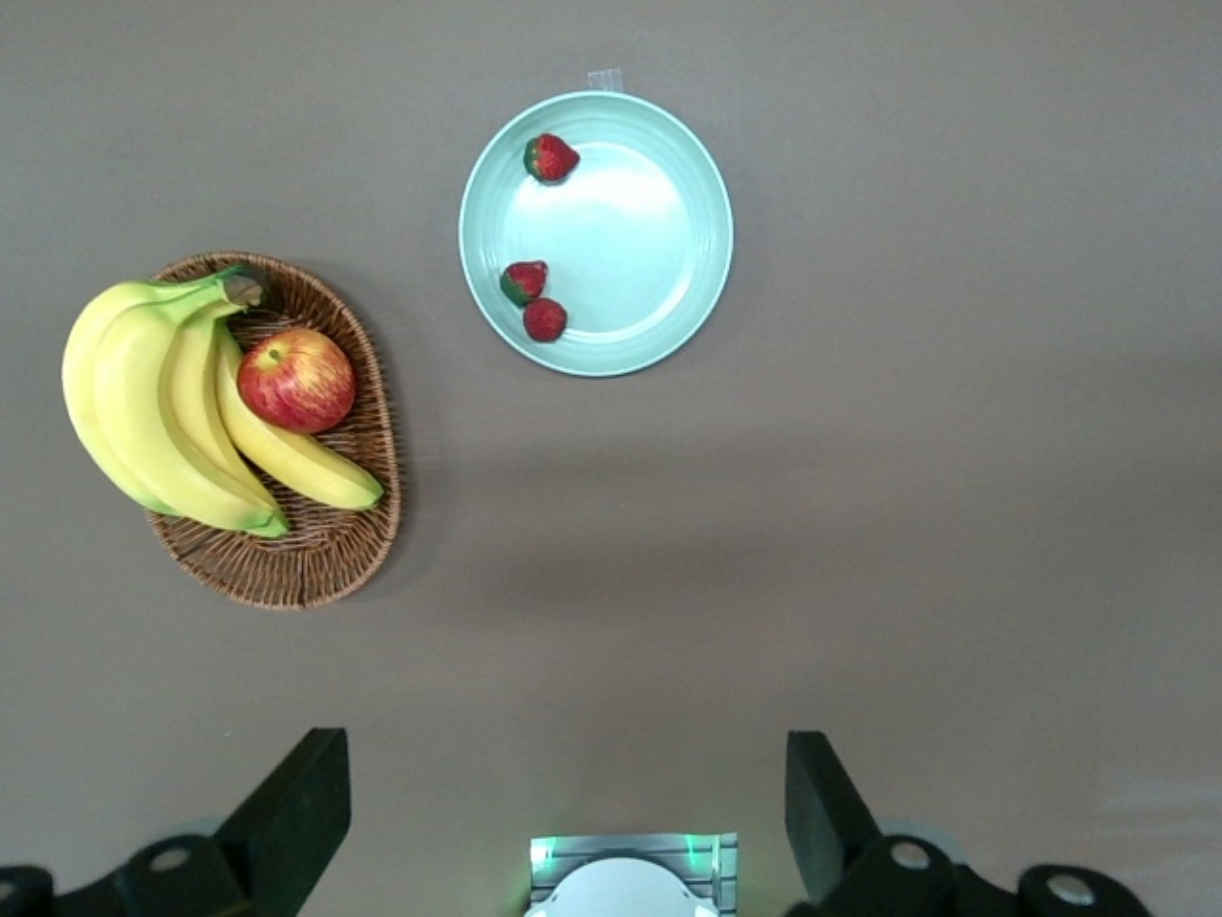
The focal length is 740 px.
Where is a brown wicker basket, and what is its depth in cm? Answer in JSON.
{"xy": [333, 549], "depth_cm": 60.1}
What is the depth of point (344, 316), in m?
0.532
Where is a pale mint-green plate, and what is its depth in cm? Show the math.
Location: (634, 237)
Opposite edges: (595, 92), (595, 375)
Span in pixels = 375 - 92 = 283 px
True span ≈ 19.7 cm
Depth = focal length * true span / span in pixels = 740 * 19.7 / 283 = 51.5 cm
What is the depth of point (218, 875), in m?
0.099
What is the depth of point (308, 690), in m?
0.650
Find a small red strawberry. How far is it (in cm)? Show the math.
Location: (548, 157)
Opposite edges: (529, 142), (565, 173)
Span in pixels = sqrt((565 - 529)^2 + (173 - 142)^2) = 48 px
True span ≈ 3.2 cm
Depth = focal length * true span / span in pixels = 740 * 3.2 / 48 = 49.3 cm
